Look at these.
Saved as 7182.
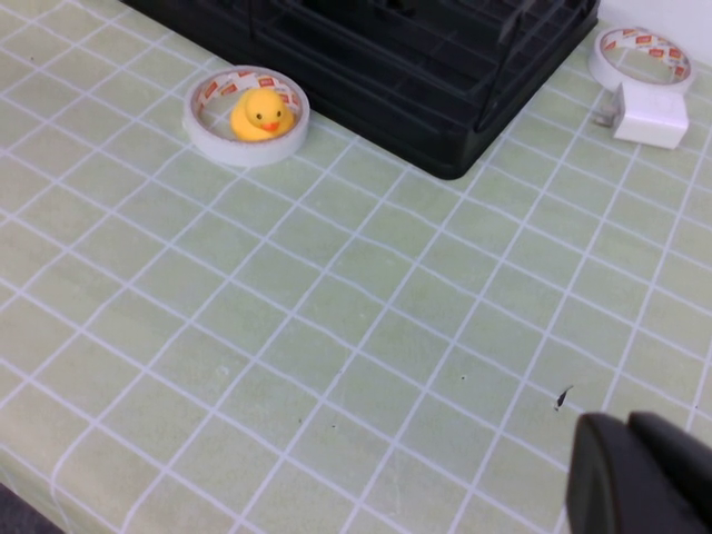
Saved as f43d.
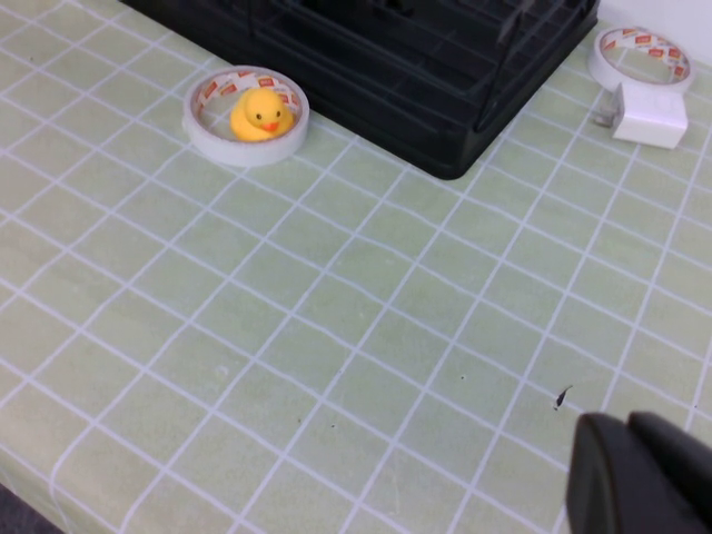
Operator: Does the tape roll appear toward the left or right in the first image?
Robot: left
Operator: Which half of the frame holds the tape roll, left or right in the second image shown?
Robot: left
